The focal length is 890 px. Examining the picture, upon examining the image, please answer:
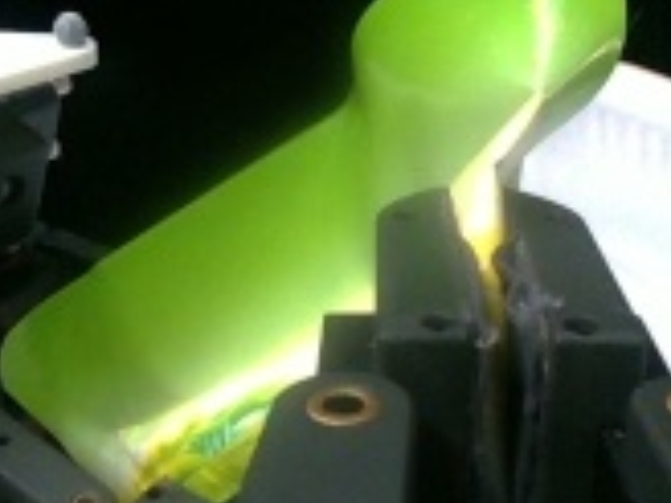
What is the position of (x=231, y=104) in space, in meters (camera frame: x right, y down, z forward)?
(-0.131, -0.188, 1.139)

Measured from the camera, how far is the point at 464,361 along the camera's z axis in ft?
0.244

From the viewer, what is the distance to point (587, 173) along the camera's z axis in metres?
0.470

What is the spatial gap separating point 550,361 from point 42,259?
167 millimetres

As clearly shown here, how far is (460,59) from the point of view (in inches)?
4.23

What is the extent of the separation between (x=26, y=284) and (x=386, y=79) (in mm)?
125

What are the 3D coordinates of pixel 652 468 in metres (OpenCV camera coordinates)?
(0.024, 0.016, 0.065)

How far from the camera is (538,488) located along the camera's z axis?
0.255ft

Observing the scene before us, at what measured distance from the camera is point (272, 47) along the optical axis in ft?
3.755

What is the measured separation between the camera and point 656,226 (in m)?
0.443

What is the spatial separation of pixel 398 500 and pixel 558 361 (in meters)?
0.022

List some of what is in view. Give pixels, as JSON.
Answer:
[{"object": "bag", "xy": [337, 231]}]

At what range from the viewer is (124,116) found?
1.061 m

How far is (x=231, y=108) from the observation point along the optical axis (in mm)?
1141

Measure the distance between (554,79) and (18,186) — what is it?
0.141 metres
